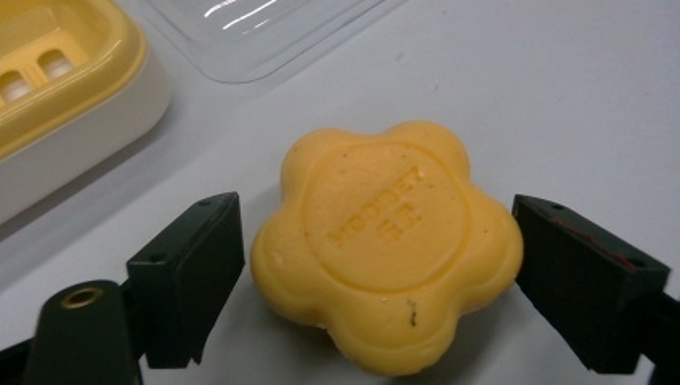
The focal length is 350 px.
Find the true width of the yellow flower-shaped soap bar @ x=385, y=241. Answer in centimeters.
5.8 cm
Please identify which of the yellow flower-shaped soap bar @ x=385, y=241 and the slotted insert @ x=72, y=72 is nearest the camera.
the yellow flower-shaped soap bar
